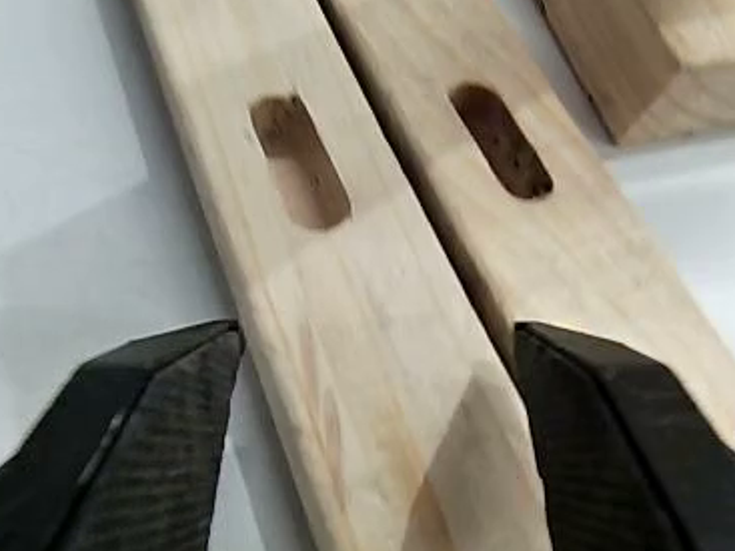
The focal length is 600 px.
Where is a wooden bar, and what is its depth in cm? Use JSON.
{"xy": [393, 403], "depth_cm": 9.4}
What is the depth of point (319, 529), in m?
0.09
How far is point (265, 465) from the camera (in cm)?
10.4
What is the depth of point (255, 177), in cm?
10.9
